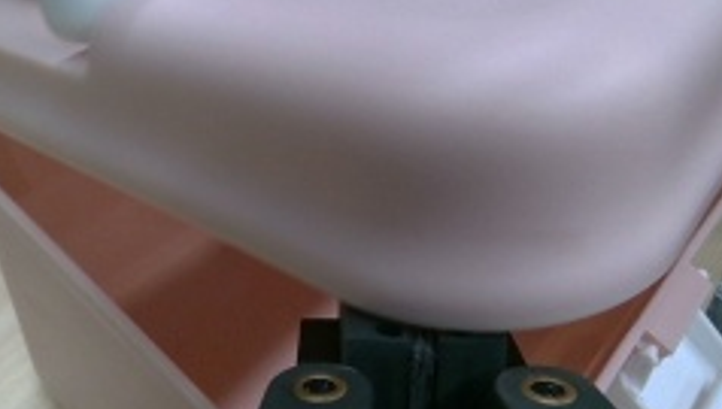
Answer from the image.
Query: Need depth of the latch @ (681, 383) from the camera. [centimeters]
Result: About 18.2 centimeters from the camera.
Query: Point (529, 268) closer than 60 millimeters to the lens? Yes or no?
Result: No
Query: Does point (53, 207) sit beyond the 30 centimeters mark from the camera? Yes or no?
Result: No
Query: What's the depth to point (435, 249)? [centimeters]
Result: That's 7.6 centimeters.
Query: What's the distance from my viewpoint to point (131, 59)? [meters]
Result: I'd say 0.089 meters.
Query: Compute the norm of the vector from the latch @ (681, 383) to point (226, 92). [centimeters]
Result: 15.9 centimeters or so.
